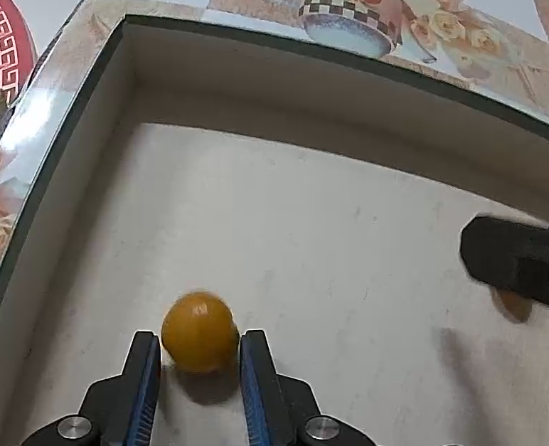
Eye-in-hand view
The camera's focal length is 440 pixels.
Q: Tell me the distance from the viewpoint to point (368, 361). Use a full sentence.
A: Point (368, 361) appears at a camera distance of 0.137 meters.
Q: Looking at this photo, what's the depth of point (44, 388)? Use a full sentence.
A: From the lens, point (44, 388) is about 0.119 meters away.
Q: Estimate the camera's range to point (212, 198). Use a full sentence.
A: Seen from the camera, point (212, 198) lies at a depth of 0.152 meters.
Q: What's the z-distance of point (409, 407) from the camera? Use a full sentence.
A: Along the camera's viewing axis, point (409, 407) is 0.133 meters out.
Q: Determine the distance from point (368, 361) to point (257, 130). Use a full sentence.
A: The actual distance between point (368, 361) and point (257, 130) is close to 0.093 meters.
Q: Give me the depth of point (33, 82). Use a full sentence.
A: From where the picture was taken, point (33, 82) is about 0.166 meters away.
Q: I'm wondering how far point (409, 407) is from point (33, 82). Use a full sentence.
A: Measured in 3D, the distance from point (33, 82) to point (409, 407) is 0.198 meters.
